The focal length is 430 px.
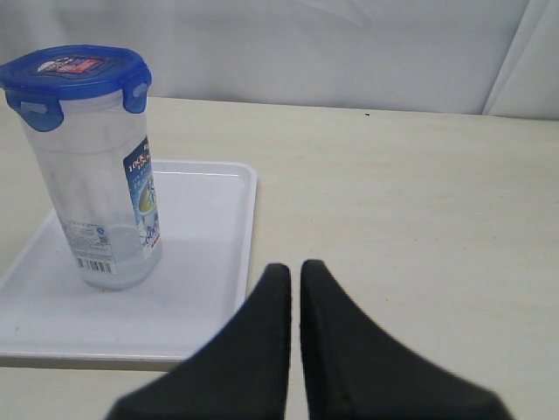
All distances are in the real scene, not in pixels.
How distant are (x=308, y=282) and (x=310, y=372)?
20 millimetres

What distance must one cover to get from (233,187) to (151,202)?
14.8 centimetres

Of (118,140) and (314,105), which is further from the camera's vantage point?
(314,105)

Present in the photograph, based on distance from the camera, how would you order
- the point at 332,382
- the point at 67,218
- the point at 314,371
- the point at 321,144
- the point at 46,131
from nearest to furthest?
the point at 332,382 < the point at 314,371 < the point at 46,131 < the point at 67,218 < the point at 321,144

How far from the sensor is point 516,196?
0.494m

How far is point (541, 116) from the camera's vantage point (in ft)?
2.195

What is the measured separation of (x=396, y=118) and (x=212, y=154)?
29.7 cm

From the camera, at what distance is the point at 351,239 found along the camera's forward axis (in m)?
0.421

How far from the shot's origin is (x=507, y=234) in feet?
1.434

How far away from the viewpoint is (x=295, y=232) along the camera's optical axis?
42.7 cm

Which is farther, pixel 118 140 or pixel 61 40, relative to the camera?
pixel 61 40

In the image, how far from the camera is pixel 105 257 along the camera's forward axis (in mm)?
343

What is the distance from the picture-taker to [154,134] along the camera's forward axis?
597 millimetres

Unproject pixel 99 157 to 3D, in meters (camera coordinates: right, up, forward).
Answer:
(-0.121, 0.024, 0.290)

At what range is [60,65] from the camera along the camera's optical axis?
0.284 meters

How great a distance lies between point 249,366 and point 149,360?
269mm

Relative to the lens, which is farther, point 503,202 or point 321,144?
point 321,144

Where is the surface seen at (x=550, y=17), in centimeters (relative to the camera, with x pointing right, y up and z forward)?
(36.2, 23.5, 57.9)

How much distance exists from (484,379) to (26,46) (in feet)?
2.494

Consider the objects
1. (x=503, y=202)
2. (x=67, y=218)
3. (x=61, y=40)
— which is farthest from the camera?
(x=61, y=40)

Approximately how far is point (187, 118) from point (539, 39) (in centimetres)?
50.7

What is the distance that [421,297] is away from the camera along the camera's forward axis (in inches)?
14.20

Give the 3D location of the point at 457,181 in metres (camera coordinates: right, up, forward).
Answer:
(0.212, 0.014, 0.517)
